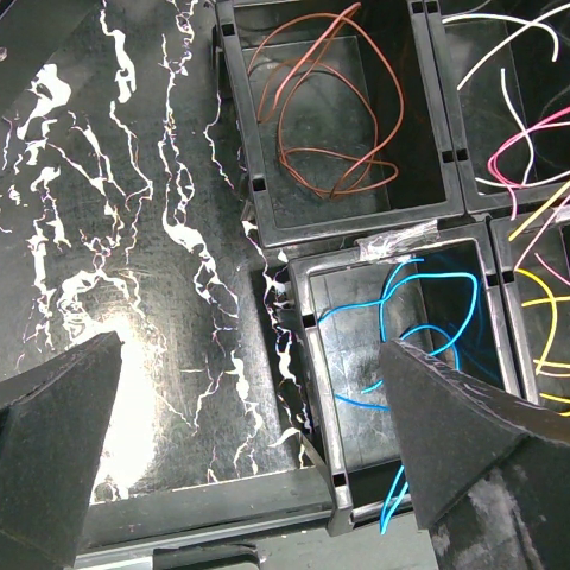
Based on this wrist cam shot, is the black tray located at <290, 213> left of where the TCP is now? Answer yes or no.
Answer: no
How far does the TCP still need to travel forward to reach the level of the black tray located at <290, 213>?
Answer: approx. 172 mm
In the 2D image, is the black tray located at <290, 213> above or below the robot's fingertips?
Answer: above
